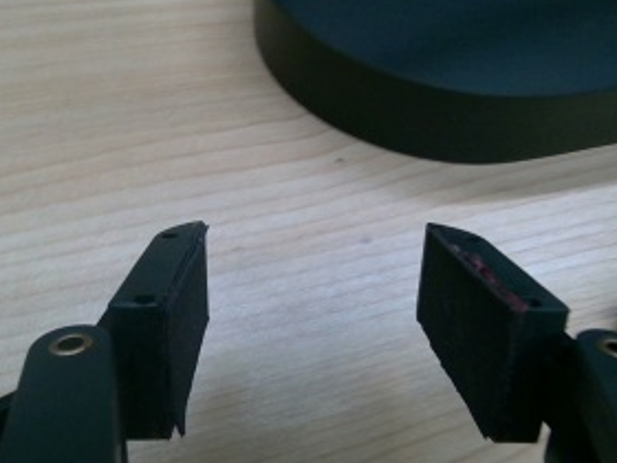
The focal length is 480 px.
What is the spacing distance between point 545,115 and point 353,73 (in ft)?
0.187

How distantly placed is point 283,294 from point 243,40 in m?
0.111

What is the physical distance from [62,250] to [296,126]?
0.281 feet

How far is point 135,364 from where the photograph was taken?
6.9cm

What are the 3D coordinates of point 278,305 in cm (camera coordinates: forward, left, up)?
(13.1, 0.8, -2.0)

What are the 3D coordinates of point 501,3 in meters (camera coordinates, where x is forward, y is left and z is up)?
(0.207, -0.080, 0.096)

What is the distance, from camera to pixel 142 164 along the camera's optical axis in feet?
0.502

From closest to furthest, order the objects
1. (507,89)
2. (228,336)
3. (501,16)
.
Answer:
1. (228,336)
2. (507,89)
3. (501,16)

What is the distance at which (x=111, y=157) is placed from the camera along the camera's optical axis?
0.154 m

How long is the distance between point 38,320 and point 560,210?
0.516 ft

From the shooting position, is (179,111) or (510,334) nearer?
(510,334)

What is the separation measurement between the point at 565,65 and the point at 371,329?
0.436ft

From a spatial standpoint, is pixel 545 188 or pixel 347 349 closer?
pixel 347 349

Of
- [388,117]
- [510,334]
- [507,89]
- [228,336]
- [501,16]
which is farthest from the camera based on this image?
[501,16]

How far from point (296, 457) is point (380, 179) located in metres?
0.087

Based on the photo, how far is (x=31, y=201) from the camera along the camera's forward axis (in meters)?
0.142

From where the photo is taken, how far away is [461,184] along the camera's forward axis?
0.518ft

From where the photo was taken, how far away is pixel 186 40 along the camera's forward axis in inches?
7.37

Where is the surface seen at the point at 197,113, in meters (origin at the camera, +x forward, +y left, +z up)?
(0.167, 0.039, 0.042)

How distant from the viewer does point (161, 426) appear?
0.072 meters

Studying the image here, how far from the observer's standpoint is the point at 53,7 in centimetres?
19.4

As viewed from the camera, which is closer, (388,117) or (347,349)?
(347,349)

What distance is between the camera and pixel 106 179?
14.9 cm
